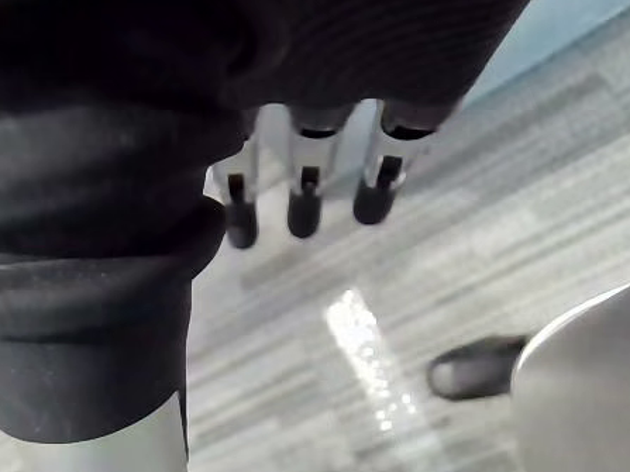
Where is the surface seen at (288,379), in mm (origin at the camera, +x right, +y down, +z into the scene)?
(-39, 207, 598)

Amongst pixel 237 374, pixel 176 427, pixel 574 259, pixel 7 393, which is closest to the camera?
pixel 7 393

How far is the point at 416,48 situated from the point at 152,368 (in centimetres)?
6.2

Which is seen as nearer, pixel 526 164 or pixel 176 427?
pixel 176 427

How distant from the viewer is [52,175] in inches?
1.61

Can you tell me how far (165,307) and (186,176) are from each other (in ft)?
0.061

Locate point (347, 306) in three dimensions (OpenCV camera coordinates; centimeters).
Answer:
(4.4, 9.7, 59.0)

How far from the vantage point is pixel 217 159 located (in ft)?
0.176

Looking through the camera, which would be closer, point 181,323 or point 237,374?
point 181,323

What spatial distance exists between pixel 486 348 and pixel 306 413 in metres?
0.250

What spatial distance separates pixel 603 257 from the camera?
1.737ft

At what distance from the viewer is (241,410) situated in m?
0.602

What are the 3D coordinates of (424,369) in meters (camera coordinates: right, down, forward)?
(0.140, 0.171, 0.547)

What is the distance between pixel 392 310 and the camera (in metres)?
0.573

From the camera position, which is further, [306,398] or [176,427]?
[306,398]

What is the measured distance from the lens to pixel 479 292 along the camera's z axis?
1.796 feet

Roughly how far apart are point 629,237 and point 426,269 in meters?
0.221

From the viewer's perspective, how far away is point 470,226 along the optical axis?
56.8 cm

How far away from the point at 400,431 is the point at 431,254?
0.763 feet

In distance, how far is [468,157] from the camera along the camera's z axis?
58.3 cm

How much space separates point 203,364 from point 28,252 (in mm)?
637

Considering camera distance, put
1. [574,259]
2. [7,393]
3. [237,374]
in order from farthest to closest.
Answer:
[237,374] > [574,259] > [7,393]

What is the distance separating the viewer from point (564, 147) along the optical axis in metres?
0.563
